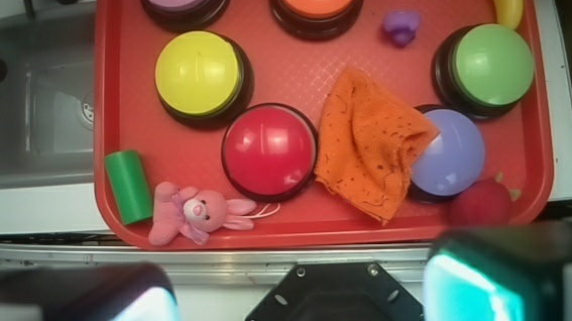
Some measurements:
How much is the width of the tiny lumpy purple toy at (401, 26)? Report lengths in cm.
3.0 cm
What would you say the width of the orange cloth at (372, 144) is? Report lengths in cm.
9.1 cm
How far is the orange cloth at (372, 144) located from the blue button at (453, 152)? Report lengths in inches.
2.6 in
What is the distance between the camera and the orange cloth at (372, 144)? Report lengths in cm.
27.0 cm
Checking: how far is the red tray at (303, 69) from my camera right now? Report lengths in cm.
31.2 cm
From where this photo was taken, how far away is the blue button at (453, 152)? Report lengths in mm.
271 mm
